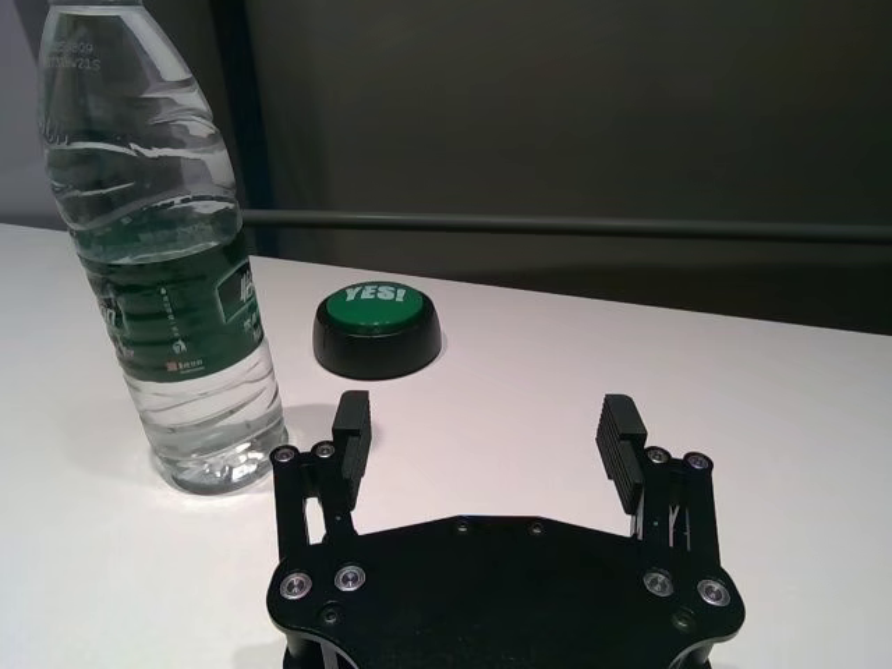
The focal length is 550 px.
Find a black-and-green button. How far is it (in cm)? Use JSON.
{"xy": [377, 328], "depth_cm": 34.1}
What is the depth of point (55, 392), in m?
0.34
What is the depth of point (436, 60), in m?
0.79
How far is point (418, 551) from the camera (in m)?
0.11
